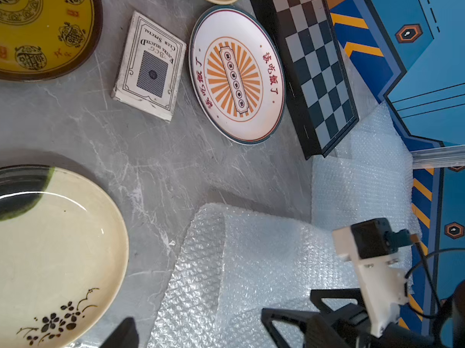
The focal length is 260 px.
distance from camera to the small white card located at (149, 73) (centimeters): 27
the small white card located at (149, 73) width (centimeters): 6
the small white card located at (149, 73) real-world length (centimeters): 9
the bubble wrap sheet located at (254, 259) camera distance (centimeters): 38
